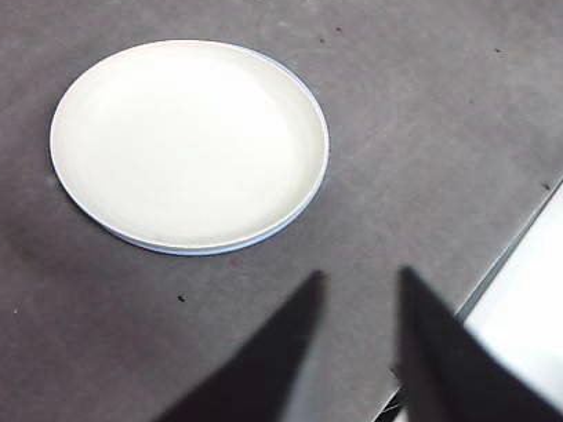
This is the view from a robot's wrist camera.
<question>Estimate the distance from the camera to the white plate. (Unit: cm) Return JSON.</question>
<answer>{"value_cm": 50.3}</answer>
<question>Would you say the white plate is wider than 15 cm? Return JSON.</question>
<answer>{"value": true}</answer>
